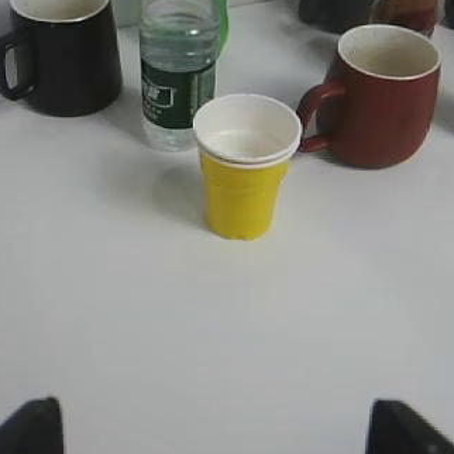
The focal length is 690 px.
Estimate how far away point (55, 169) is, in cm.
54.1
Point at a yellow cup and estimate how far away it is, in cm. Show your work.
Pixel: (243, 167)
Opposite edges: (242, 94), (263, 235)
Apparent size = √((263 − 242)² + (235 − 94)²) = 143 px
Physical size ≈ 9.8 cm
Distance from the camera = focal length × physical size ÷ apparent size = 690 × 9.8 ÷ 143 = 47.3 cm
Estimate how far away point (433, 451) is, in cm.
9.5
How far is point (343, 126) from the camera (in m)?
0.53
